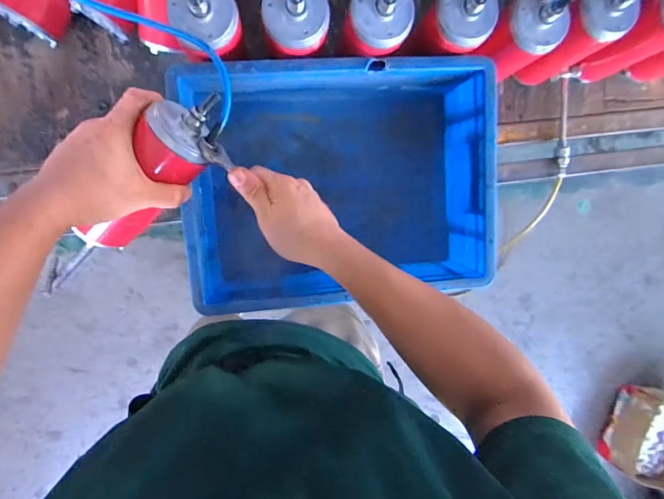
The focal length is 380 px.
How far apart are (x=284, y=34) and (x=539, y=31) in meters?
0.306

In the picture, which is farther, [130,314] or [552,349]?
[552,349]

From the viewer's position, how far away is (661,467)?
150.2 centimetres

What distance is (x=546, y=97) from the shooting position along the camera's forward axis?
0.649m

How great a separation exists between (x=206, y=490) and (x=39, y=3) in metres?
0.615

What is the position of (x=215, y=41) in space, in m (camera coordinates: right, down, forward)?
(-0.127, -0.227, 0.416)

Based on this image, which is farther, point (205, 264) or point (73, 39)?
point (73, 39)

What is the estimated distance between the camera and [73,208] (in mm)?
332

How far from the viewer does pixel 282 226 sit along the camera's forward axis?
15.25 inches

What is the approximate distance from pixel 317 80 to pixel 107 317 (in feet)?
4.099

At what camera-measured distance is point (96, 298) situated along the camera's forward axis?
1.332m

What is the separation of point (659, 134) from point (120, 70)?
6.201 ft

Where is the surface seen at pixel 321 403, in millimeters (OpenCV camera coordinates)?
(-10, 137, 340)

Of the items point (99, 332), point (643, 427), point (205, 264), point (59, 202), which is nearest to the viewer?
point (59, 202)

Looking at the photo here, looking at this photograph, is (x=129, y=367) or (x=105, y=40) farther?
(x=129, y=367)

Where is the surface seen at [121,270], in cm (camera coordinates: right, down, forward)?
(-74.9, 7.4, 135.6)

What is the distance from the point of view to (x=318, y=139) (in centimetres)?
57.7

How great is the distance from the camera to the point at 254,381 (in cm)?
38.9

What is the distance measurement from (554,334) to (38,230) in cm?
178.4

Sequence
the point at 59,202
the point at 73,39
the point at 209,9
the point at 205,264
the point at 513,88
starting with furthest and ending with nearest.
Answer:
the point at 513,88
the point at 73,39
the point at 205,264
the point at 209,9
the point at 59,202

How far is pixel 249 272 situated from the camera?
0.588 m

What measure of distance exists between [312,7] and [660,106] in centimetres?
63.5

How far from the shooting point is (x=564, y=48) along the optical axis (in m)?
0.579
